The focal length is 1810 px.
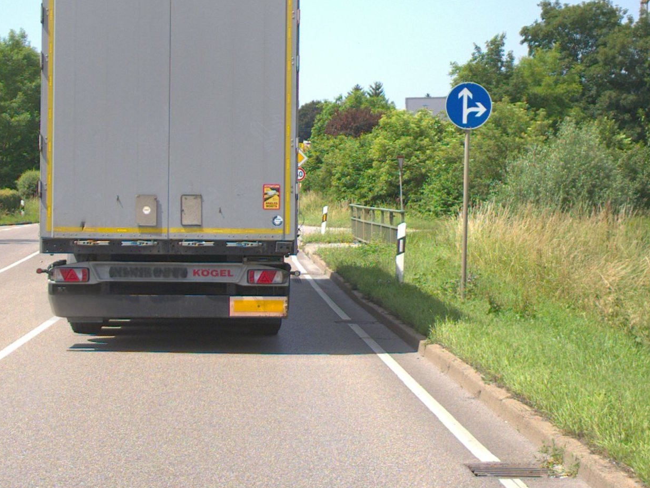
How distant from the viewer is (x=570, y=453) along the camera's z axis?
10572mm

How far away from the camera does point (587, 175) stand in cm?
4827

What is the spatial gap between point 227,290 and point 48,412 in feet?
19.0

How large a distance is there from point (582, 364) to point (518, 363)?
54 centimetres

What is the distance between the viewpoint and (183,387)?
1472cm

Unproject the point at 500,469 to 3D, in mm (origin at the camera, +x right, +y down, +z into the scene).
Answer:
(1010, 1286, 10487)

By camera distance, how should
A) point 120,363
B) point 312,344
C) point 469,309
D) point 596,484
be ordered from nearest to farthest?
point 596,484 < point 120,363 < point 312,344 < point 469,309

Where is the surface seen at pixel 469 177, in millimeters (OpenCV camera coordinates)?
(6330, -2879, 80013)

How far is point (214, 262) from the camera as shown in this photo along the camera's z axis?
20873mm

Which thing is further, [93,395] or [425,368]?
[425,368]

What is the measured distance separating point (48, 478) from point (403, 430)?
119 inches

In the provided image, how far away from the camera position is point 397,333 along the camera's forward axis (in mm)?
21086

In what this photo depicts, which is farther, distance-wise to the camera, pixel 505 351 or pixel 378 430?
pixel 505 351

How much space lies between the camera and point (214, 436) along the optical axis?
11715 millimetres

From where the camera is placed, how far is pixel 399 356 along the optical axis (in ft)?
58.5

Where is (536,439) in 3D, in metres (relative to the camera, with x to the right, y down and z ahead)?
(1.36, 1.25, 11.74)

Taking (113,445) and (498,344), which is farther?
(498,344)

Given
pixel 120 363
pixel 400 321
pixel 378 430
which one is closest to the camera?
pixel 378 430

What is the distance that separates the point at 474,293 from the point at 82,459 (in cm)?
1312

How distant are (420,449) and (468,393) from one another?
339cm

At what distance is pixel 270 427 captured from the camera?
39.9ft

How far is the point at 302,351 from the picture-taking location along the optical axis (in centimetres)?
1805

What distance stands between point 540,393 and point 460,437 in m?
0.85
